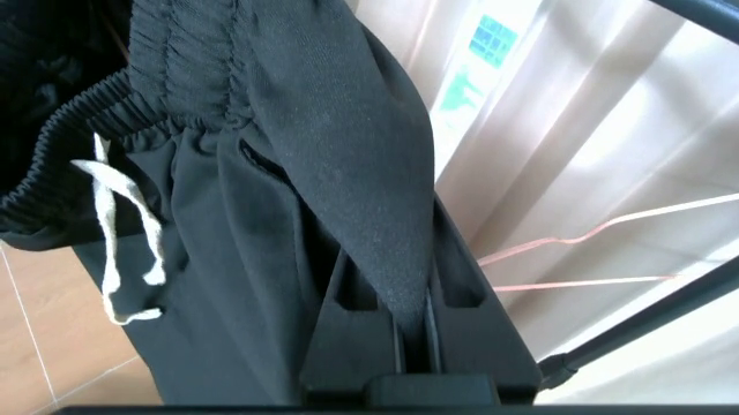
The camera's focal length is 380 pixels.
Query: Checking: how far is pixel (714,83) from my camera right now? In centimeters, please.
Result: About 42.4 centimeters.
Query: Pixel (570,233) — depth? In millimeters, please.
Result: 613 millimeters.
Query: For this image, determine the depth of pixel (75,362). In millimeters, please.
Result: That's 966 millimeters.
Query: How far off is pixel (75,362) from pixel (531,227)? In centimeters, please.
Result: Estimated: 117.4 centimeters.
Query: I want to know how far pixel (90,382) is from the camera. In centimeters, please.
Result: About 95.7 centimeters.
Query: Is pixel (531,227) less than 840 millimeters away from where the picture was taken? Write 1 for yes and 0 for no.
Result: 1
